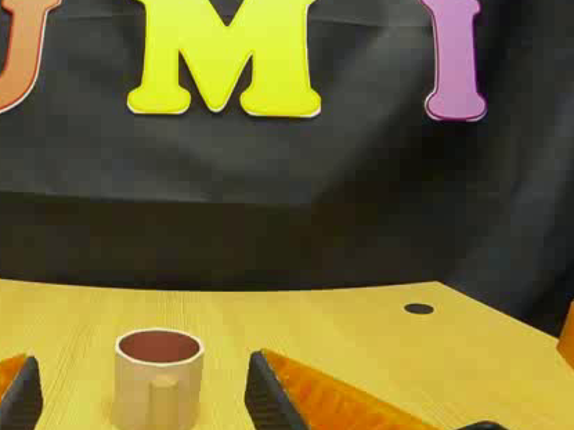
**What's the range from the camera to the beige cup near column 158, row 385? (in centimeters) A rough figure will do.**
It's about 28 cm away.

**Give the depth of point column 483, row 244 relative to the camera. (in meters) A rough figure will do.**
Close to 0.87 m.

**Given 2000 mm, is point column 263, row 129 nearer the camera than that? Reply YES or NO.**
YES

